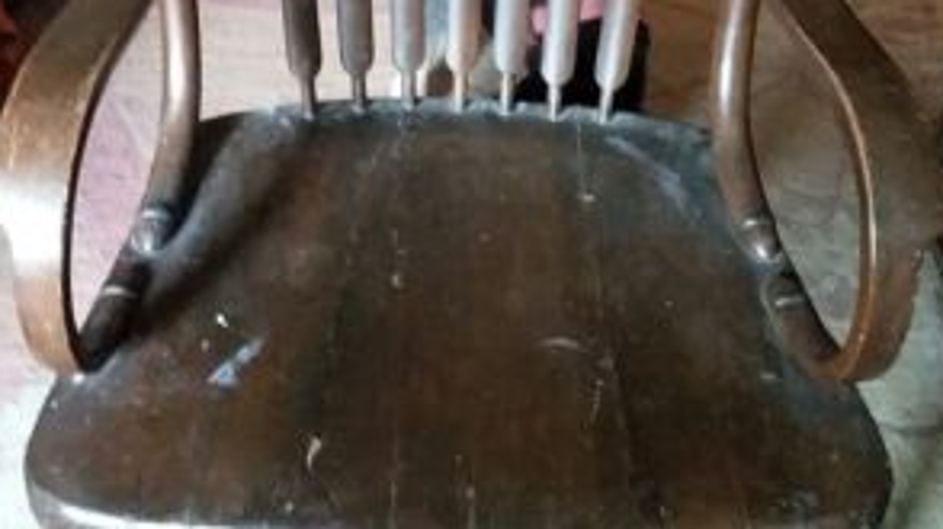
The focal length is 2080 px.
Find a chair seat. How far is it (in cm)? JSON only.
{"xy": [457, 367], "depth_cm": 130.2}
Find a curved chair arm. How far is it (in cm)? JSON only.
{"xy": [854, 107], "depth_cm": 121.9}
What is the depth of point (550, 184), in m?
1.455
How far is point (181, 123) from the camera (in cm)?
146.2
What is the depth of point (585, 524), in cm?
120.5
